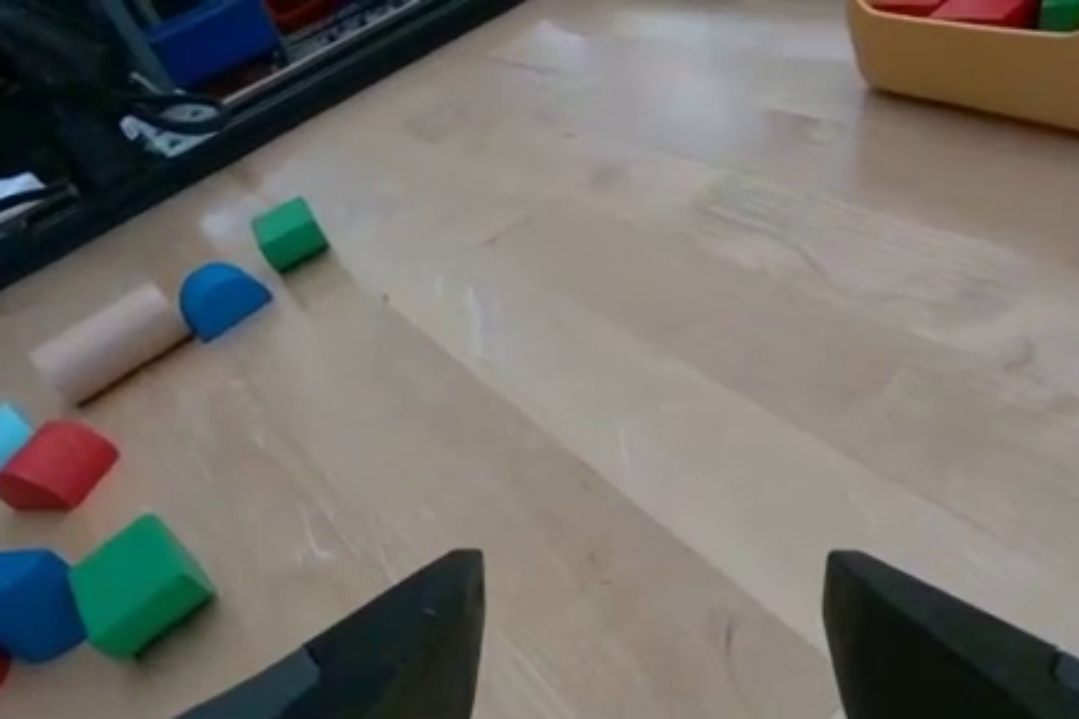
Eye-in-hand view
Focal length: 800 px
the plain wood cylinder @ column 132, row 330 vs the small green cube @ column 140, row 583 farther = The plain wood cylinder
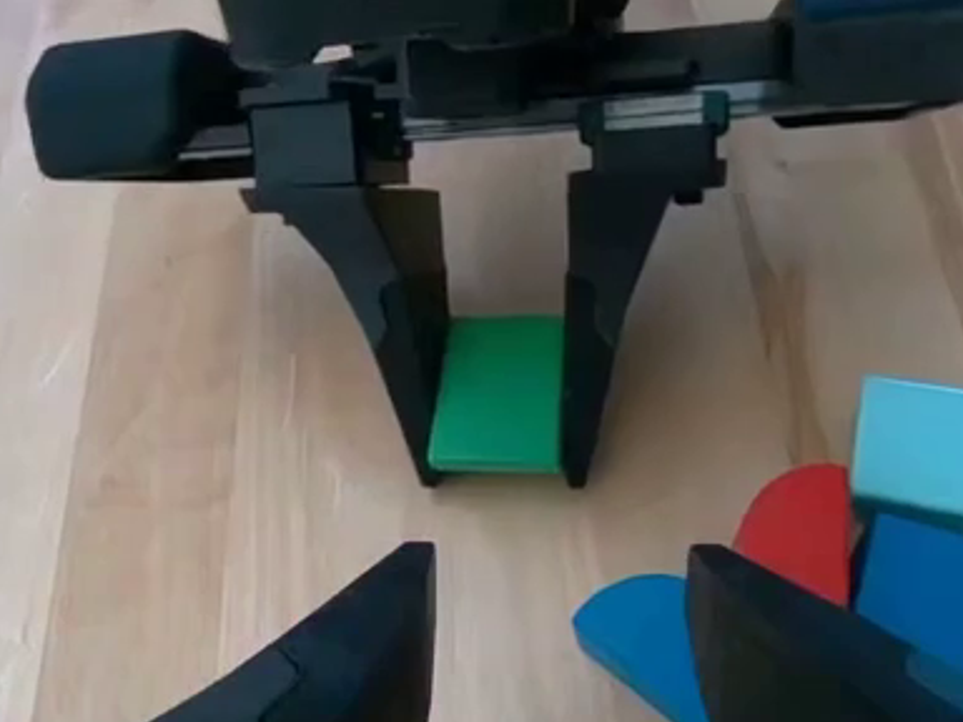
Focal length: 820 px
the green block @ column 497, row 417 vs the small blue wooden block @ column 939, row 580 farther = The green block
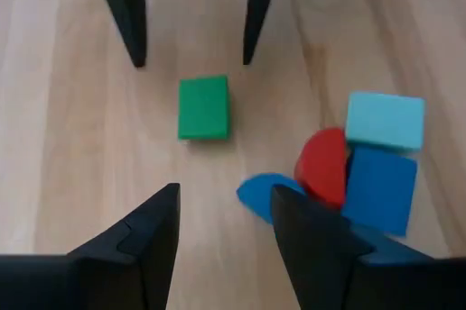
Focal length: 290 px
the green block @ column 202, row 99 vs the red block @ column 319, row 169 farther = The green block
